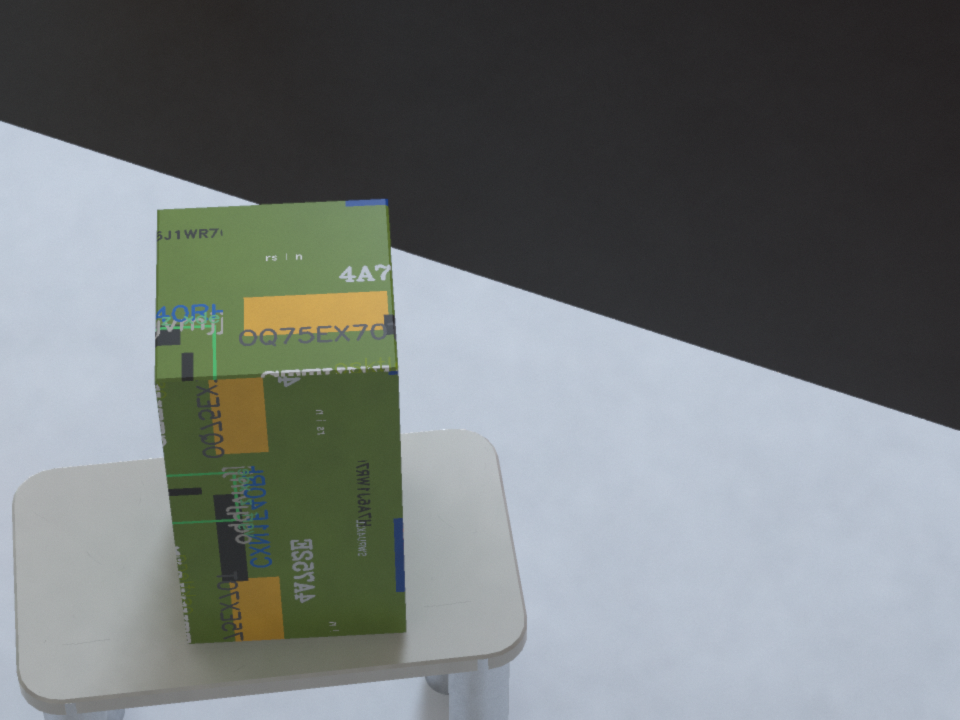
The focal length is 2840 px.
<question>Can you measure pixel column 167, row 398 to the box @ column 281, row 419 (centimeters)? Number only.</question>
<answer>3.4</answer>
<question>Can you measure pixel column 91, row 646 to pixel column 713, row 368 (centimeters)? Number only.</question>
<answer>34.7</answer>
<question>Can you measure pixel column 141, row 359 to pixel column 411, row 285 (centimeters)? Number only.</question>
<answer>11.8</answer>
